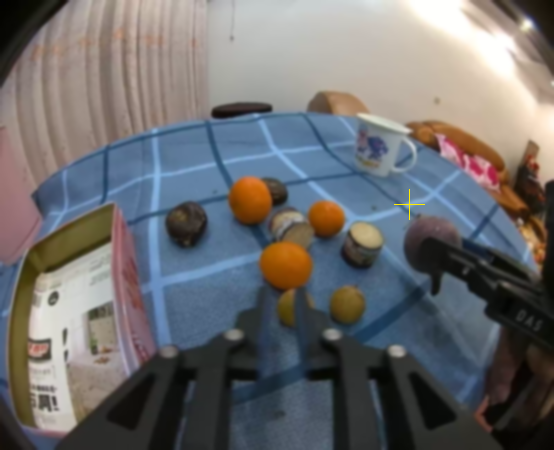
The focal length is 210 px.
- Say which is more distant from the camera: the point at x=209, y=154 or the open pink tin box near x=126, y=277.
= point at x=209, y=154
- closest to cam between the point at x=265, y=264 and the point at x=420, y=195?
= point at x=265, y=264
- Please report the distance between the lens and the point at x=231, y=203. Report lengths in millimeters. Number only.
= 203
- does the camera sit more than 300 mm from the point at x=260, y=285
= no
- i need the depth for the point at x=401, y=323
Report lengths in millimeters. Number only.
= 140
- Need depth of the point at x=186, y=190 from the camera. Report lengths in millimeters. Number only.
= 261
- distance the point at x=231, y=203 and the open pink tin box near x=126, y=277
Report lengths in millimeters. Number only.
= 120
